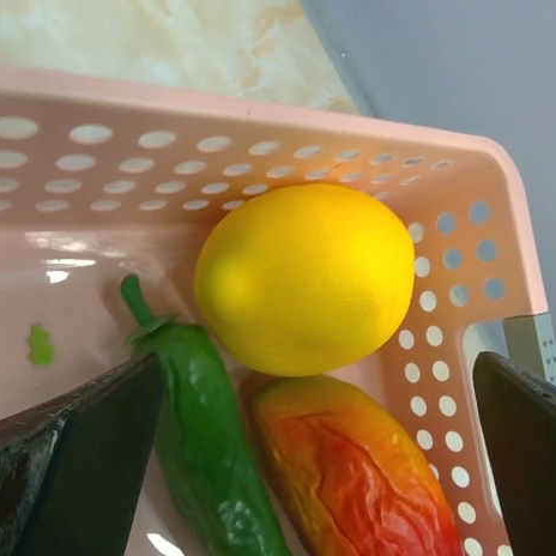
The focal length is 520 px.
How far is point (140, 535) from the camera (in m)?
0.17
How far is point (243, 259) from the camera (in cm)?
15.5
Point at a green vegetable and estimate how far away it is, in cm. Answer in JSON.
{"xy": [206, 455], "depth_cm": 15.8}
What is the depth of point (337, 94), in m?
0.26
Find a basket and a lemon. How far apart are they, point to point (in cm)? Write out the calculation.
Basket: at (26, 182), depth ≈ 13.4 cm
Lemon: at (304, 260), depth ≈ 15.5 cm
Difference across the image ≈ 7.4 cm
Depth difference = 15.5 - 13.4 = 2.1 cm
Straight-line distance = sqrt(difference across the image^2 + depth difference^2) = sqrt(7.4^2 + 2.1^2) = 7.7 cm
